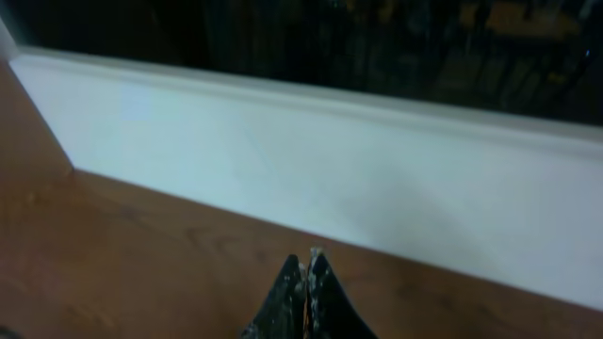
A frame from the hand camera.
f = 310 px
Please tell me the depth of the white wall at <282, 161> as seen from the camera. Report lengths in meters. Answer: 0.671 m
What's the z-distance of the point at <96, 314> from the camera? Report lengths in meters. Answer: 0.636 m
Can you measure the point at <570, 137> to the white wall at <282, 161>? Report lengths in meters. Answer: 0.496 m
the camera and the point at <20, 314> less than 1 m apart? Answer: yes
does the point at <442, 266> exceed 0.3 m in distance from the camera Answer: yes
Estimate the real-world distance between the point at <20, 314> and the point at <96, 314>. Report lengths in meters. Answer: 0.159 m
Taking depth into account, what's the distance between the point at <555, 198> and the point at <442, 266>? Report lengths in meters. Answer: 0.284 m
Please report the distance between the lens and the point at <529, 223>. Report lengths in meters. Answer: 0.567 m
